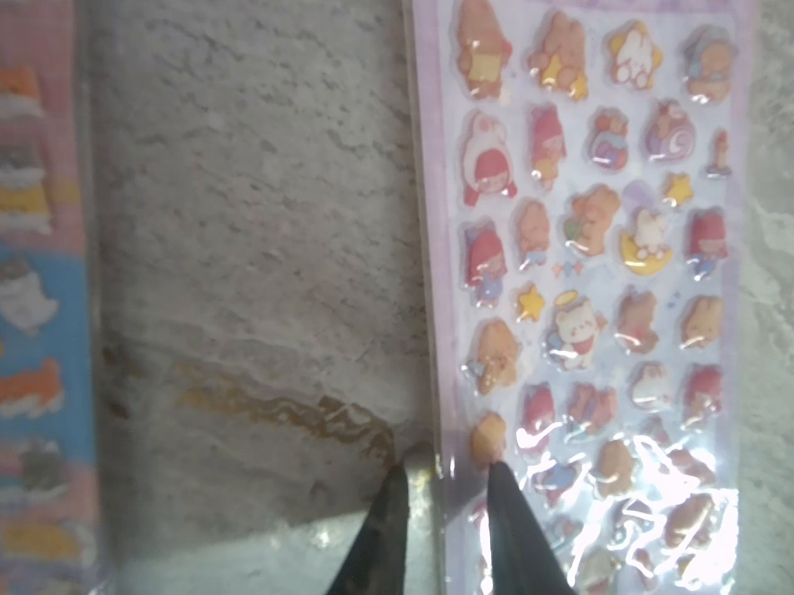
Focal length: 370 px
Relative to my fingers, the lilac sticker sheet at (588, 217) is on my right.
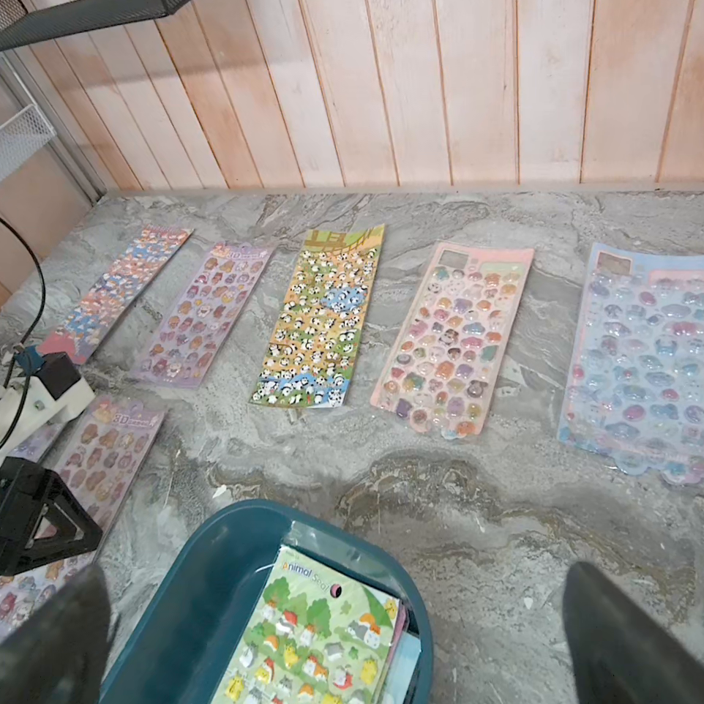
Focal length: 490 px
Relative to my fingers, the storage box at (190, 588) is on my left.
